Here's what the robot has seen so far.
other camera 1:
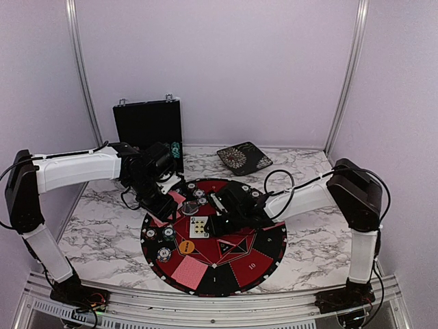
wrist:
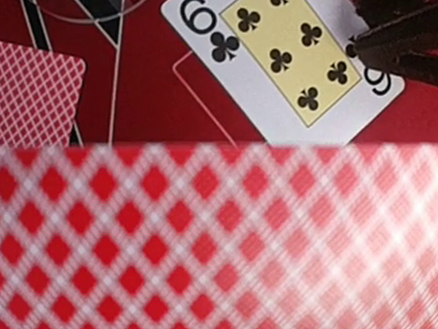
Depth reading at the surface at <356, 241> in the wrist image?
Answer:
about 4.0 cm
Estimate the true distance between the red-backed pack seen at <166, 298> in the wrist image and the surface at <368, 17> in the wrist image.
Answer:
about 16.4 cm
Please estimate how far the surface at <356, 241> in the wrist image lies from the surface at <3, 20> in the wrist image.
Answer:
about 15.2 cm
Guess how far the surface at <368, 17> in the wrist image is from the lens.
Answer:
about 17.0 cm
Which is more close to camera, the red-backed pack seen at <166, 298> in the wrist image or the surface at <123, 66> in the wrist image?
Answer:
the red-backed pack seen at <166, 298> in the wrist image
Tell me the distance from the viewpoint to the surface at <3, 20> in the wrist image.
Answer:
about 14.7 cm
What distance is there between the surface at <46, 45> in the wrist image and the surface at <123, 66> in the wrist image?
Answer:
about 3.0 cm
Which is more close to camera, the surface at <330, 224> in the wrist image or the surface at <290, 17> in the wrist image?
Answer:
the surface at <330, 224> in the wrist image
